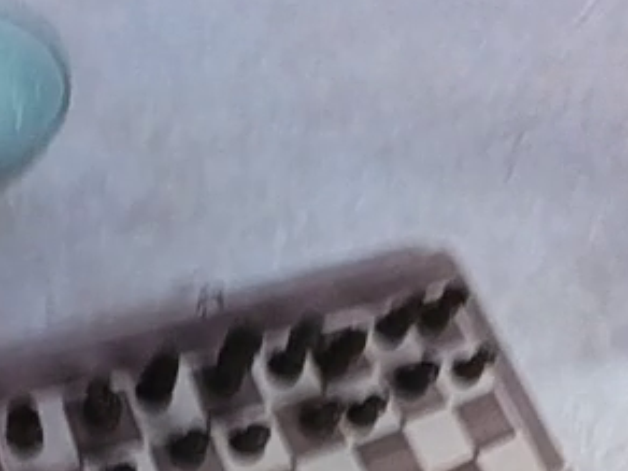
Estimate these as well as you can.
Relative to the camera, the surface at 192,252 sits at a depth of 16.2 in.
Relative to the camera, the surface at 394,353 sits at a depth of 15.4 in.
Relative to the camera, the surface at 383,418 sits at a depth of 14.5 in.
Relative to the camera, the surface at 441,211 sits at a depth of 19.1 in.
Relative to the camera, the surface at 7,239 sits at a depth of 14.9 in.
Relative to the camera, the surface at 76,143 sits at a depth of 16.6 in.
